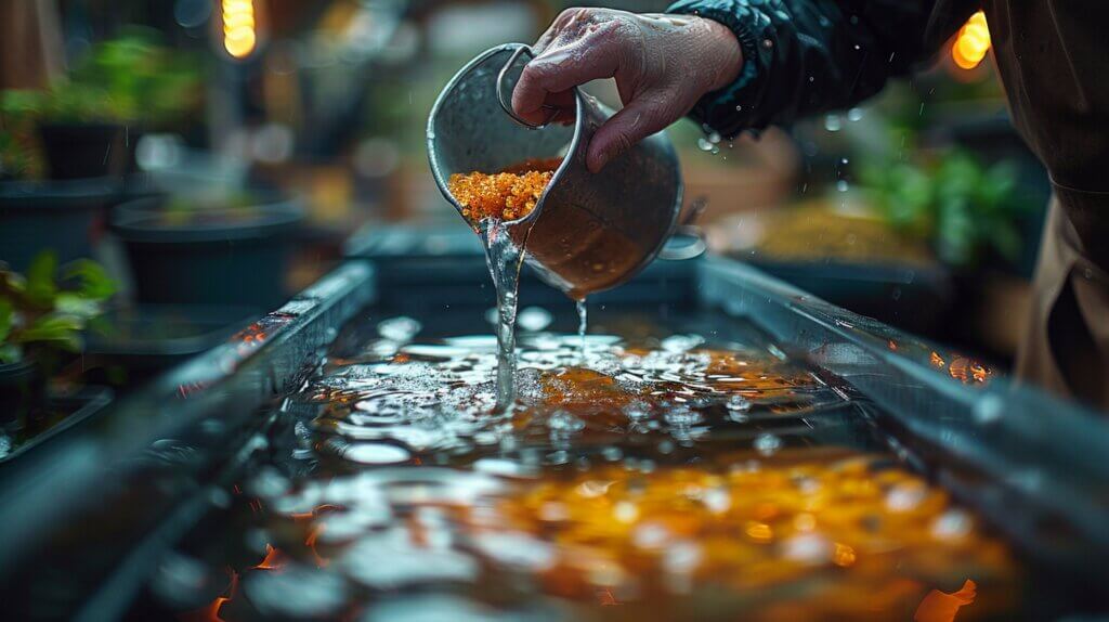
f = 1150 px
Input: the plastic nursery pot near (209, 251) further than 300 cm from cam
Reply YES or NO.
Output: NO
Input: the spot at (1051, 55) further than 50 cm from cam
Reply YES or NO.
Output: YES
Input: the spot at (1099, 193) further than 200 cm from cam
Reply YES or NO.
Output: NO
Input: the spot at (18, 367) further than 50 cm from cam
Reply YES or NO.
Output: YES
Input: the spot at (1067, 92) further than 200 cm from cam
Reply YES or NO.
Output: NO
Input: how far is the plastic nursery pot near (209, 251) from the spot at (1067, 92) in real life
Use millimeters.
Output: 1187
